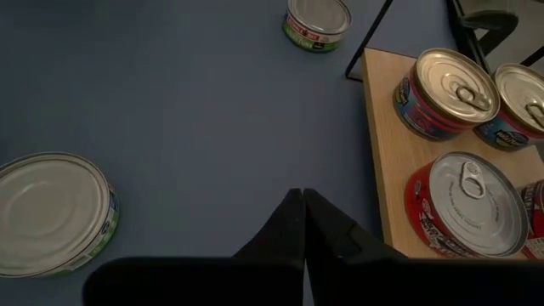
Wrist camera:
Q1. Looking at the picture, what's the actual width of the salmon tin at x=446, y=99?
A1. Somewhere near 7.6 centimetres.

Q2. In this picture, how far from the camera is the blue-and-red label at x=422, y=118?
A2. Roughly 25.6 centimetres from the viewpoint.

